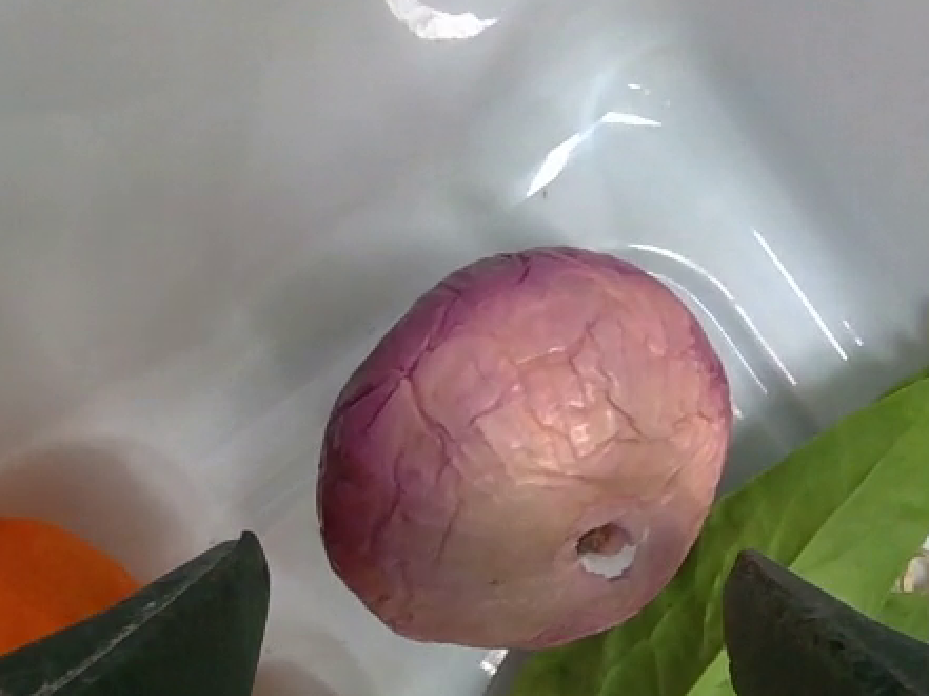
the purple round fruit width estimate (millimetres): 69
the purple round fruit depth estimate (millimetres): 130
